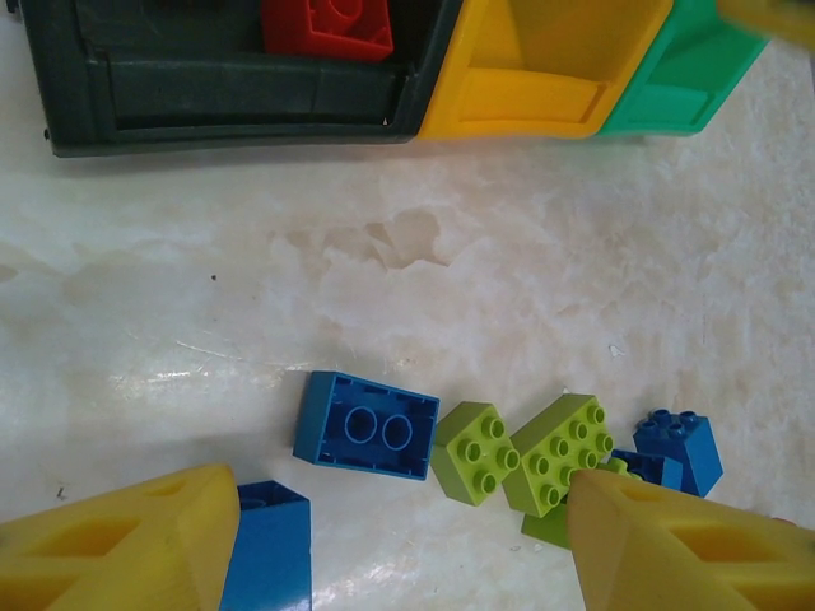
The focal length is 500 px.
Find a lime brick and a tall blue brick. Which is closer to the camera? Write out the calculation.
Lime brick: pixel (474, 455), depth: about 20.7 cm
Tall blue brick: pixel (270, 565), depth: about 14.6 cm
Comparison: 14.6 < 20.7
Closer to the camera: tall blue brick
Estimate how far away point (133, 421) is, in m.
0.16
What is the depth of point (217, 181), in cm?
18.0
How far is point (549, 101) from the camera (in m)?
0.23
